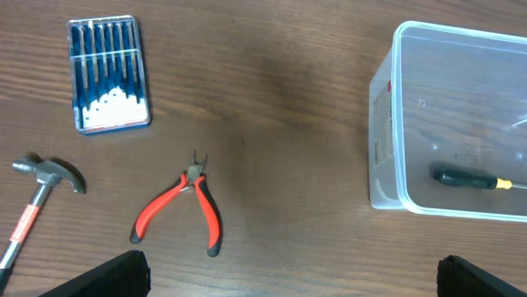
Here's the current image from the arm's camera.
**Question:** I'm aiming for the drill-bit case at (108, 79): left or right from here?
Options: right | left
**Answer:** left

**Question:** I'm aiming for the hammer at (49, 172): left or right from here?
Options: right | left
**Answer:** left

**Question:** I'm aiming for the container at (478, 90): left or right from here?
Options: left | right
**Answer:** right

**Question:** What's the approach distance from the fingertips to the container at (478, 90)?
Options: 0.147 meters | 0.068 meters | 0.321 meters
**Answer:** 0.321 meters

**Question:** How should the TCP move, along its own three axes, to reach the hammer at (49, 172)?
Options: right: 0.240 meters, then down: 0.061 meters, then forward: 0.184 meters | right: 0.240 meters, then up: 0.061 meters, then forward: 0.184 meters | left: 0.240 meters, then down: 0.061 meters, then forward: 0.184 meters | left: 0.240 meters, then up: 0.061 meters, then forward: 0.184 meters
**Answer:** left: 0.240 meters, then down: 0.061 meters, then forward: 0.184 meters

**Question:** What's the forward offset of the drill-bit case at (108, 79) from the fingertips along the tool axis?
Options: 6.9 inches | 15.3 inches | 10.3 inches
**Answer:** 10.3 inches

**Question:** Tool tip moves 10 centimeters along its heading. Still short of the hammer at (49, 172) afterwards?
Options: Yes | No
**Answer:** Yes

